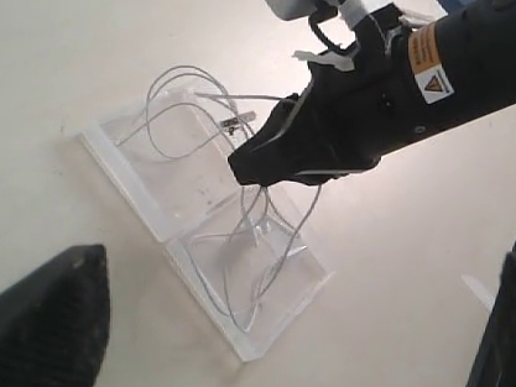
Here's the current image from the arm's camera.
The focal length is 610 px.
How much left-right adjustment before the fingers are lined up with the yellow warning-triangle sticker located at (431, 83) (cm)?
Right by 6.0 centimeters.
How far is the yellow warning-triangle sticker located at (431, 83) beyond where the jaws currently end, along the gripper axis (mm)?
189 millimeters.
